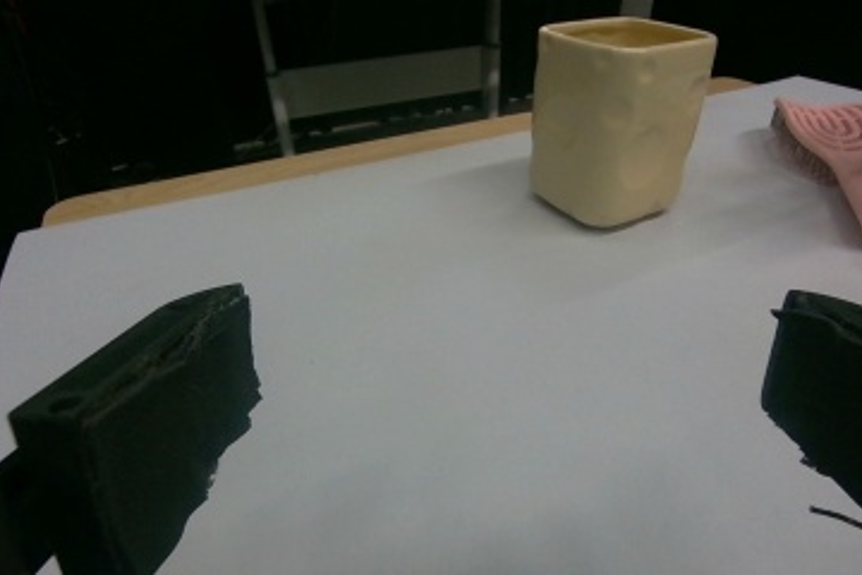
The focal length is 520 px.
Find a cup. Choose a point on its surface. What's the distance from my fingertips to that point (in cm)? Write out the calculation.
Where the fingertips would meet: at (504, 322), depth ~ 11.4 cm
Cup: at (623, 65), depth ~ 27.1 cm
Ahead = object depth - fingertip depth = 27.1 - 11.4 = 15.7 cm
Right of the fingertips ~ 7.6 cm
Down from the fingertips ~ -12.4 cm
Total distance = sqrt(ahead**2 + right**2 + down**2) = sqrt(15.7**2 + 7.6**2 + (-12.4)**2) = 21.4 cm
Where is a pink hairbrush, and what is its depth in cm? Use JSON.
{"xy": [834, 137], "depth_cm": 39.3}
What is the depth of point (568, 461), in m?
0.199
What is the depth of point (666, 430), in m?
0.210
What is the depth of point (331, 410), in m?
0.219
